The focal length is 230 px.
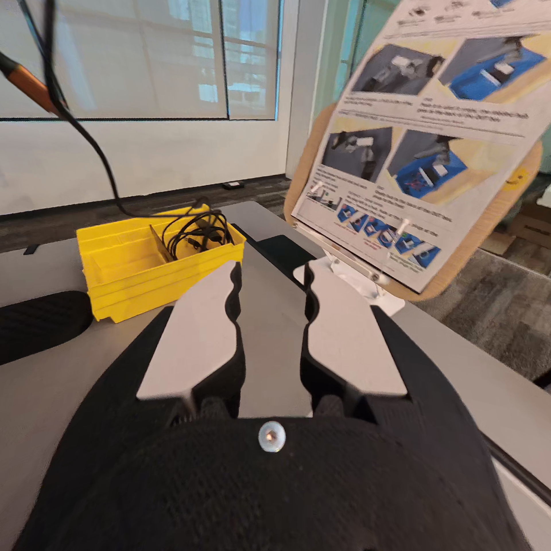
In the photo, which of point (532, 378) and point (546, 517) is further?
point (532, 378)

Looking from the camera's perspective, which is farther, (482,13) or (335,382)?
(482,13)

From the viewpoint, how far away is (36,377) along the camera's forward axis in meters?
0.34

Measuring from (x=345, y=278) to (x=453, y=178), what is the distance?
0.29 metres

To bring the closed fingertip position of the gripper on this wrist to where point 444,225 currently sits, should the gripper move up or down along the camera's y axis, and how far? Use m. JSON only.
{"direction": "up", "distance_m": 0.059}

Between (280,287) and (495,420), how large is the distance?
40.9cm

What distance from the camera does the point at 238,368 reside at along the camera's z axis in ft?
0.24

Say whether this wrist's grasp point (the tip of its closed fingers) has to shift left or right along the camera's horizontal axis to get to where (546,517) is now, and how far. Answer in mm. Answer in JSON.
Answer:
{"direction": "right", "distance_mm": 306}

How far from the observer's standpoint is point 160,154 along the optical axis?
2526 mm

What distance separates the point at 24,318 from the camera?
1.312 ft

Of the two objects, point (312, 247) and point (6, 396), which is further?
point (312, 247)

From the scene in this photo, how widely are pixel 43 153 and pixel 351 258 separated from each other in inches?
112.93

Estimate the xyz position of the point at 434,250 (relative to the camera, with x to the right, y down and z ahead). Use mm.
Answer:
(214, -33, 311)

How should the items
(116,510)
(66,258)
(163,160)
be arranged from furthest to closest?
1. (163,160)
2. (66,258)
3. (116,510)

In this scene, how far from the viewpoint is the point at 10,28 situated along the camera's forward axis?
5.382 feet

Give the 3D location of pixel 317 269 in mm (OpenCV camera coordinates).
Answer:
(22, -3, 117)

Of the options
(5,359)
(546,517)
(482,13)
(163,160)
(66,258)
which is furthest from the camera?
(163,160)

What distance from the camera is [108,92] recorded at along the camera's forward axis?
209.3 cm

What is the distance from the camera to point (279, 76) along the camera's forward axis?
9.366ft

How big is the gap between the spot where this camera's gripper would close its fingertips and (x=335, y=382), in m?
0.09

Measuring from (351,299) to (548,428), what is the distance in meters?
0.48

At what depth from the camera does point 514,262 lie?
206.7 centimetres

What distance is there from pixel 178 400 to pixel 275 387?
325 mm

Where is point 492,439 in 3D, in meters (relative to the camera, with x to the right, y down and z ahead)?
(0.298, 0.225, 0.318)

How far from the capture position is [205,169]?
2890 mm

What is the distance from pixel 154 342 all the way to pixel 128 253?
1.876 feet

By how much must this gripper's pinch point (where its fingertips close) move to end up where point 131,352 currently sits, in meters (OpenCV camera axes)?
(-0.045, 0.031, -0.071)
